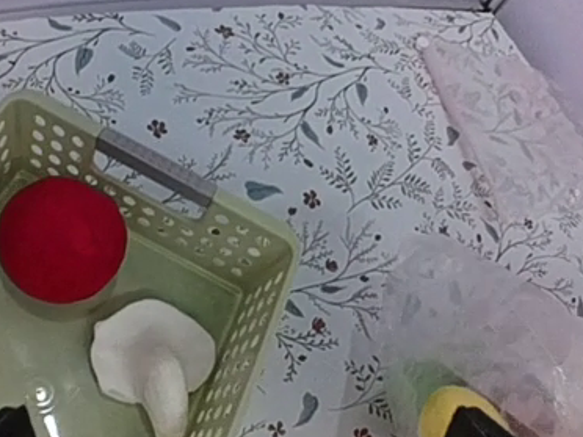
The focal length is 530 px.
Compared with point 492,163, is point 102,400 closer to the camera? Return a boolean.

True

How far away from the viewer does point 171,69 sit? (Unit: cm) Roughly is fine. Tell me briefly.

The camera sees point 171,69 at a depth of 46 cm.

Depth reading at point 121,397? (Unit: cm) Roughly is fine. Tell me briefly.

From the lens, point 121,397 is about 31 cm away.

I'd like the distance from the camera to point 217,397. (Unit: cm) Roughly is fine. Tell me briefly.

The range from the camera to point 217,397 is 31 cm.

